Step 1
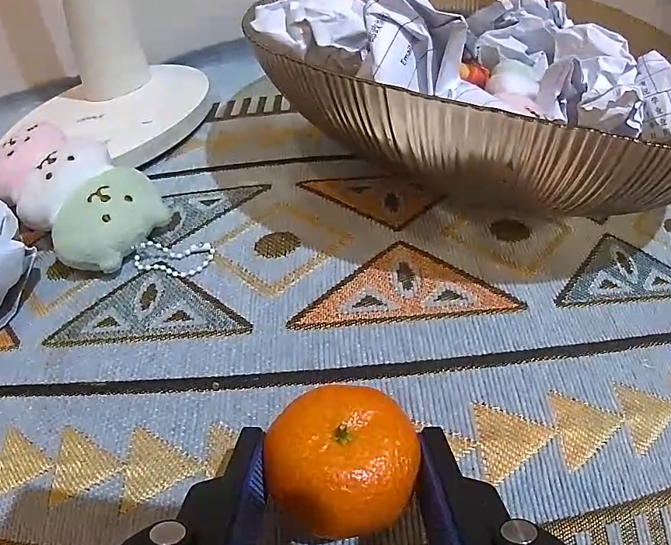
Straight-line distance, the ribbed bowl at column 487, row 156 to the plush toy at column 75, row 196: 163mm.
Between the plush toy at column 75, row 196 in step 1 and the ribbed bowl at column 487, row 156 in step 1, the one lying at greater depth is the plush toy.
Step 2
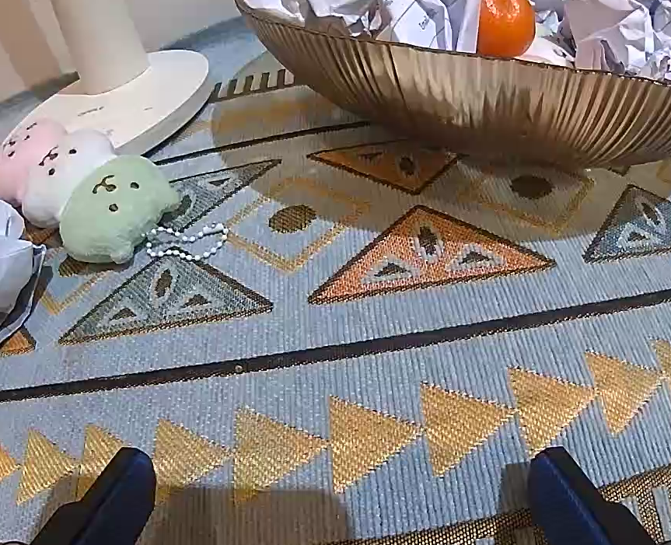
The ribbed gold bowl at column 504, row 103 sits 130mm from the camera.
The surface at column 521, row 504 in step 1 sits 116mm from the camera.
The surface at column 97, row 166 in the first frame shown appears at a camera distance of 195mm.
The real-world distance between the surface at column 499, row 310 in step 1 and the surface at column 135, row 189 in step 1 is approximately 154mm.
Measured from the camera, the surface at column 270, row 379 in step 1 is 150mm away.
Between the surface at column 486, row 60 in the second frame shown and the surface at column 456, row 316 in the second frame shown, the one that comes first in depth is the surface at column 486, row 60 in the second frame shown.
